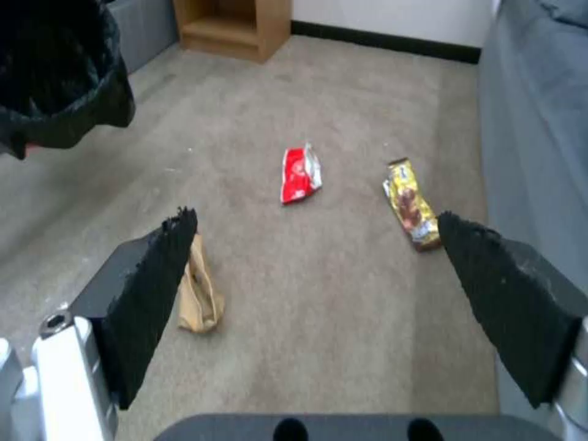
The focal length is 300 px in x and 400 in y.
the red packet depth estimate: 0.734 meters.
width (the yellow-brown wrapper): 0.072 meters.
estimated 3D distance, the paper bag to the bin: 0.406 meters.
3D dist the yellow-brown wrapper to the red packet: 0.265 meters.
farther from camera (the paper bag vs the yellow-brown wrapper): The yellow-brown wrapper.
